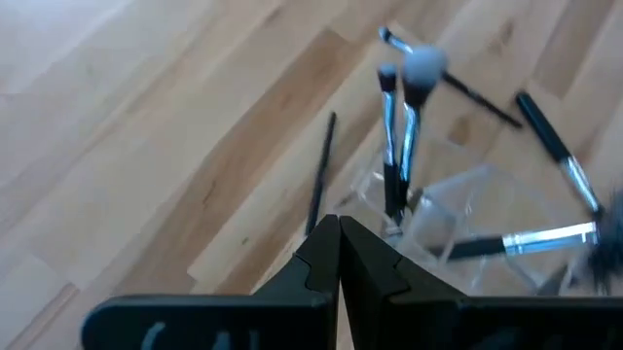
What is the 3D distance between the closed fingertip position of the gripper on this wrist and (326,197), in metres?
0.14

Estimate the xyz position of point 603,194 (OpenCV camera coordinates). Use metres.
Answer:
(0.265, 0.015, 0.286)

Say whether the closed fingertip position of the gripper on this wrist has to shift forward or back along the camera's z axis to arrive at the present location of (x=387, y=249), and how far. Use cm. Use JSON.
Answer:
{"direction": "back", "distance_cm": 3.0}

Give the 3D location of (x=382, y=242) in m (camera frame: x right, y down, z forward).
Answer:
(0.018, 0.017, 0.084)

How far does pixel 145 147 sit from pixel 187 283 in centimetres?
10.4

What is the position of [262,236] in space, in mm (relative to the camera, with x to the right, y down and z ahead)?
(-38, 43, 232)

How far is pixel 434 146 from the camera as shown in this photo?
270 mm

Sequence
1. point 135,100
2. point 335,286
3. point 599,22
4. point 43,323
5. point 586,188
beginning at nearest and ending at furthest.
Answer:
point 335,286 → point 43,323 → point 135,100 → point 586,188 → point 599,22

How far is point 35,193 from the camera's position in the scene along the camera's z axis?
0.704ft

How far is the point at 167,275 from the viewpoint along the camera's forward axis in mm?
216

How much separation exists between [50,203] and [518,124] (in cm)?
38.1

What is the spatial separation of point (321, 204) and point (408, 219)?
0.07 meters

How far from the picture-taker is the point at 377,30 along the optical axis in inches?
11.29

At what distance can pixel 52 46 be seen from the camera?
0.781 feet

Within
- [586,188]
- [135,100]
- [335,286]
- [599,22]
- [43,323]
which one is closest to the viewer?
[335,286]

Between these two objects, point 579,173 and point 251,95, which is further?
point 579,173

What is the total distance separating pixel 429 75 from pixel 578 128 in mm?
247

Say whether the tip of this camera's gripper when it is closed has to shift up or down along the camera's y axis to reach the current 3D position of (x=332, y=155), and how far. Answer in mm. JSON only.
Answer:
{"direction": "up", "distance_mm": 38}

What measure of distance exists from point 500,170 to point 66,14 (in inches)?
14.95

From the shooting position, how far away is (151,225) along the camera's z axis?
22.2cm

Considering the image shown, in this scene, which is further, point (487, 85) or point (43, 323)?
point (487, 85)

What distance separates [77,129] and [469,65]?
1.094 feet

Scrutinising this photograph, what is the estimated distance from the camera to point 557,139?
28.2 cm

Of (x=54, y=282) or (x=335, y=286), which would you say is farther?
(x=54, y=282)

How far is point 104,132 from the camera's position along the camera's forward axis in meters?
0.23

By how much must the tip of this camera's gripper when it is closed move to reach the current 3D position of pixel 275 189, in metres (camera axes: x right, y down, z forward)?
(-0.039, -0.011, 0.132)

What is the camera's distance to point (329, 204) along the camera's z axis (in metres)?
0.24
